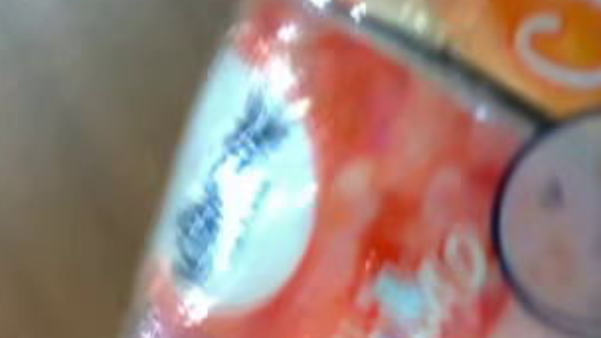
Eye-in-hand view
Depth reading at the spot at (x=20, y=202)?
(1) 7.1 inches
(2) 3.3 inches
(1)
Can you tell me which is farther away, the spot at (x=157, y=151) or the spot at (x=26, y=257)?
(1) the spot at (x=157, y=151)
(2) the spot at (x=26, y=257)
(2)
please estimate depth for the spot at (x=198, y=24)
(1) 5.8 inches
(2) 10.6 inches
(1)
Estimate the camera's range to the spot at (x=149, y=230).
(1) 10.1 inches
(2) 6.5 inches
(2)
Q: distance between the spot at (x=26, y=257) and the spot at (x=198, y=24)?
(1) 7.0 inches
(2) 3.4 inches
(2)
